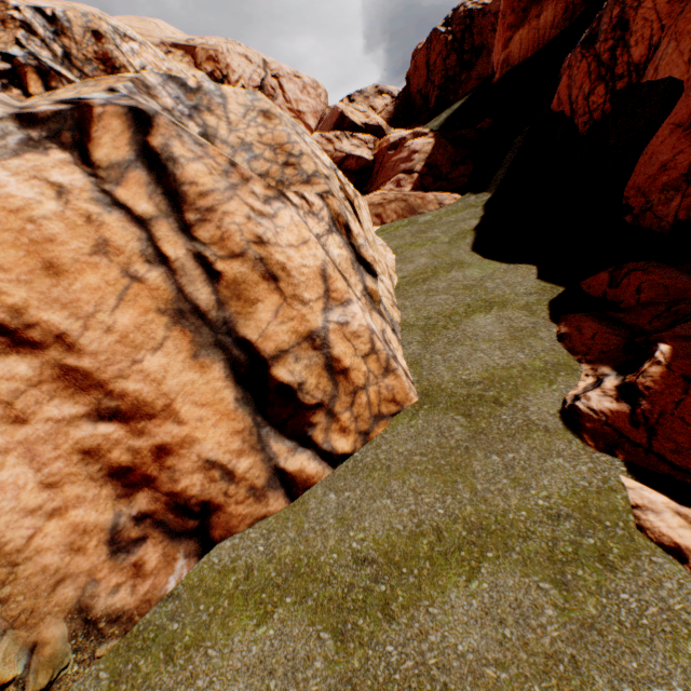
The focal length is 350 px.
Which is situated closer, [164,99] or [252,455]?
[252,455]

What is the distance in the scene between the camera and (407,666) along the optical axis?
4.21 metres

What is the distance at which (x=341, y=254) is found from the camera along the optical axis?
8383 millimetres

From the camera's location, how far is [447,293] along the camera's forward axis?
1118cm

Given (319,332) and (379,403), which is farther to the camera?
(379,403)

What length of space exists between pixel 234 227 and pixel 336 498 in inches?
208

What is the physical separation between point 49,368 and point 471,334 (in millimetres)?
8679

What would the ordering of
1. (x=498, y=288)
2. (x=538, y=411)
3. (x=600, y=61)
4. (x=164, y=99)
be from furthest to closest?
(x=600, y=61), (x=498, y=288), (x=164, y=99), (x=538, y=411)

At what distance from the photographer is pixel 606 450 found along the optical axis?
5836 mm

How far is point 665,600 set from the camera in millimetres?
4191

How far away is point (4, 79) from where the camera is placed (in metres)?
32.3

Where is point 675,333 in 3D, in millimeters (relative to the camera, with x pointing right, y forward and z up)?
(5963, 6246, 224)

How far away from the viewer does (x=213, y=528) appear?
18.7ft

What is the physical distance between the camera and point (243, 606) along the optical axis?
502 centimetres

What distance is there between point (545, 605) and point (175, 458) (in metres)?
5.59

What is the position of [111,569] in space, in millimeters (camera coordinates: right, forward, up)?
(-3356, 4961, -3217)

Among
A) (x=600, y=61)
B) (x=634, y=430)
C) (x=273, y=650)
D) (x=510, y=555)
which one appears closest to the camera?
(x=273, y=650)

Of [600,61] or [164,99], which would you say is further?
[600,61]

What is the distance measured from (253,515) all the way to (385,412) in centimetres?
322

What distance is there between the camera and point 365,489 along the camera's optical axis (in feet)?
20.4

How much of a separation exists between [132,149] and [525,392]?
864cm

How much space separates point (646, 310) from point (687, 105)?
723 centimetres

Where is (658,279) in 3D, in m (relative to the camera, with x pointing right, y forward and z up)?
(7.34, 8.11, 1.56)
